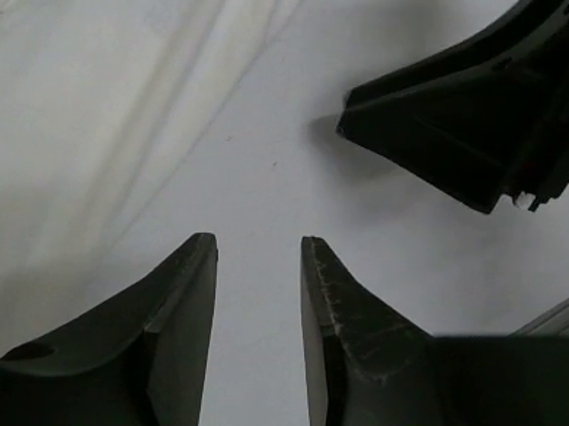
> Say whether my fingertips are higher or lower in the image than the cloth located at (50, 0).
In the image, the fingertips appear lower than the cloth located at (50, 0).
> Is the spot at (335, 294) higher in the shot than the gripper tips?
No.
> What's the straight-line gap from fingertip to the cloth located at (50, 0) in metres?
0.127 meters away.
